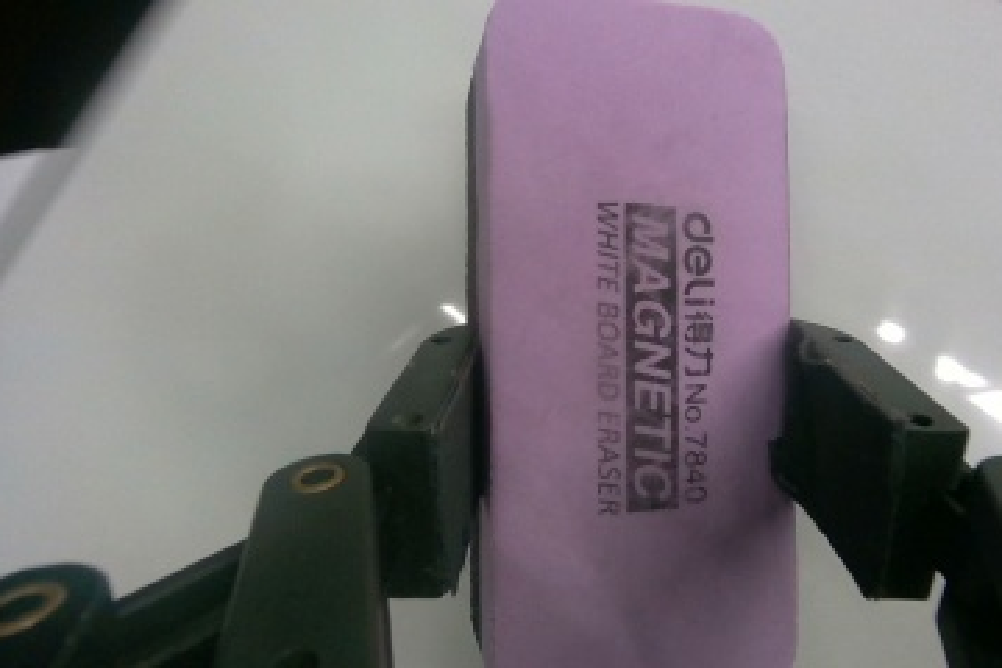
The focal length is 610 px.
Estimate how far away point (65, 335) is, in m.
0.167
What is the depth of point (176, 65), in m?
0.189
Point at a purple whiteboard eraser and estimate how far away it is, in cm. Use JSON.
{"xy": [635, 544], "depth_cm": 9.1}
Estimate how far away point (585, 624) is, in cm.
8.9
